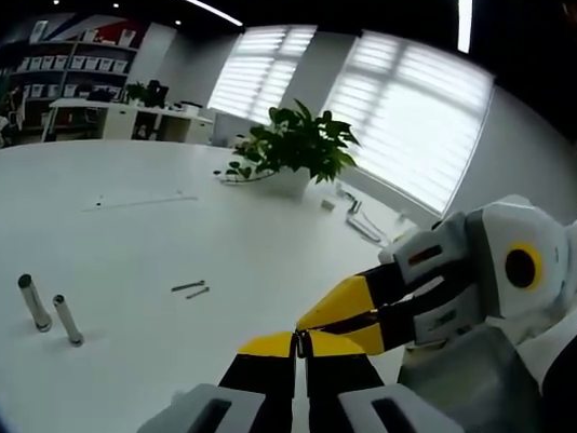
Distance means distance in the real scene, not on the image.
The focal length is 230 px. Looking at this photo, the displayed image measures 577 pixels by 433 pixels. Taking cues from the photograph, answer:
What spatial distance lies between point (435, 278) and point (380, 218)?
1151 mm

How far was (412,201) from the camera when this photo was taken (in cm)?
204.2

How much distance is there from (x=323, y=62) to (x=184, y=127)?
2.046 m

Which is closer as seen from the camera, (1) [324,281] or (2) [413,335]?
(2) [413,335]

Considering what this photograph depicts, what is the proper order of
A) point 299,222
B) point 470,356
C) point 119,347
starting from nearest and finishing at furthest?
1. point 119,347
2. point 470,356
3. point 299,222

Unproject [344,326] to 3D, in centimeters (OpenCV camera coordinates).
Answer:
(3.1, 6.2, 11.5)

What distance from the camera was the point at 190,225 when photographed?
42.4 centimetres

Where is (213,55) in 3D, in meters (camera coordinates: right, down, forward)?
(-1.540, -3.288, 3.614)

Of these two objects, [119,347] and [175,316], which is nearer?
[119,347]

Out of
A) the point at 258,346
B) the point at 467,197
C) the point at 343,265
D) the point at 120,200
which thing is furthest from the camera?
the point at 467,197

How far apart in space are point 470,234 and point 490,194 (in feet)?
7.785

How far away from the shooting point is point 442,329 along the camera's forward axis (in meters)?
0.109

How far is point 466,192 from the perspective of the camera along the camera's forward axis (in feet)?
5.727

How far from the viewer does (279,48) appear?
2838 millimetres

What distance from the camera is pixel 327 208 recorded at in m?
0.926

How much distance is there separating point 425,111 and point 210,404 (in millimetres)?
2632

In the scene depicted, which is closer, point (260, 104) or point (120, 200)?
point (120, 200)

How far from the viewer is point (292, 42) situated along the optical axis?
2.713 metres

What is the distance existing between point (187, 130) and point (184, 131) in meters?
0.091

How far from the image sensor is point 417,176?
6.669ft

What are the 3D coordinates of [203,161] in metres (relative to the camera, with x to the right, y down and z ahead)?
(-0.346, -0.228, 0.872)

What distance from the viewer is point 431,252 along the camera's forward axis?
0.121m

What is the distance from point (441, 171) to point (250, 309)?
2333 mm
